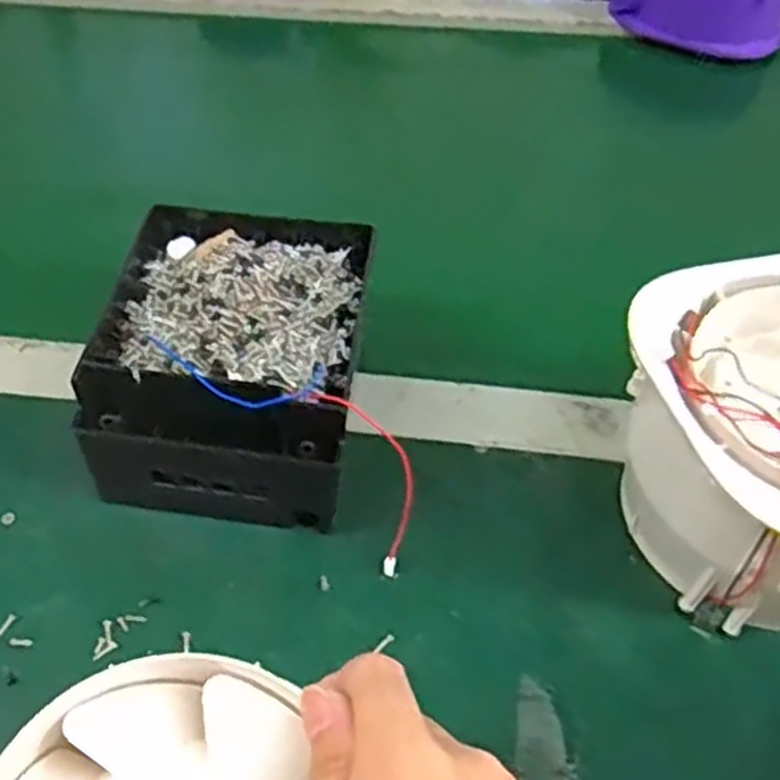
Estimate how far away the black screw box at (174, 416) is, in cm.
42.1
